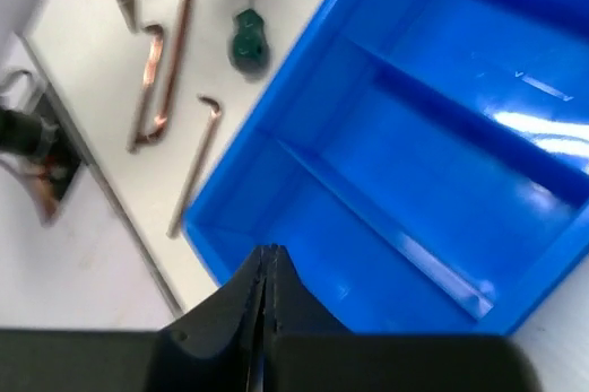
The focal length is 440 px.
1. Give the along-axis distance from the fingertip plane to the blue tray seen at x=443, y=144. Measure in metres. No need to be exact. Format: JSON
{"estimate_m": 0.14}
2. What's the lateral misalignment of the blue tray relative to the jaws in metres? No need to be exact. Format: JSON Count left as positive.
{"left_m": -0.11}
